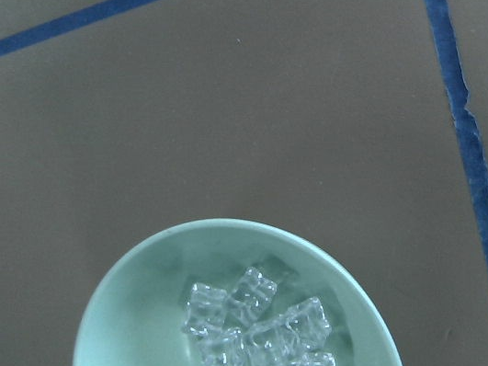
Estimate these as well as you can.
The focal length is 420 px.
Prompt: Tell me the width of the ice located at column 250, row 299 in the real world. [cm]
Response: The ice located at column 250, row 299: about 1.9 centimetres.

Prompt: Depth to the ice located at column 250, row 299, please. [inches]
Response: I'd estimate 8.2 inches.

